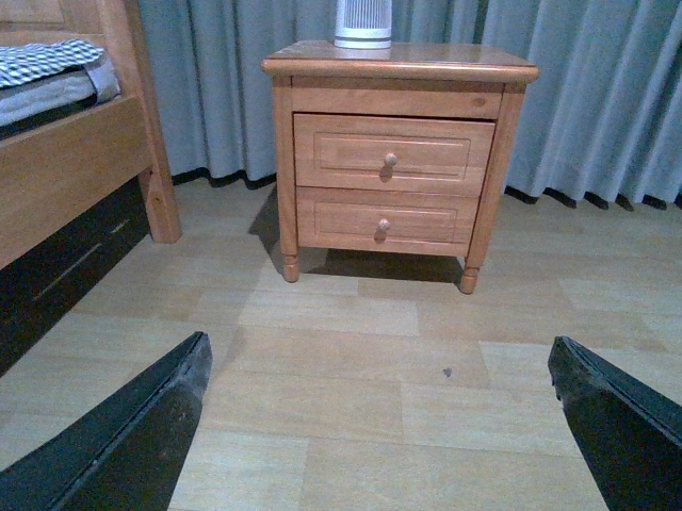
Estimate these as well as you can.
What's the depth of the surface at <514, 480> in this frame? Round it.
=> 59 centimeters
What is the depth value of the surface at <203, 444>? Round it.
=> 63 centimeters
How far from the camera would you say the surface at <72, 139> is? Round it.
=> 71 centimeters
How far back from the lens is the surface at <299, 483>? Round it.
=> 58 centimeters
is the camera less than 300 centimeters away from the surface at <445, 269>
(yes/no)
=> yes
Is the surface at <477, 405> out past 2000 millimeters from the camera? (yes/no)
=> no
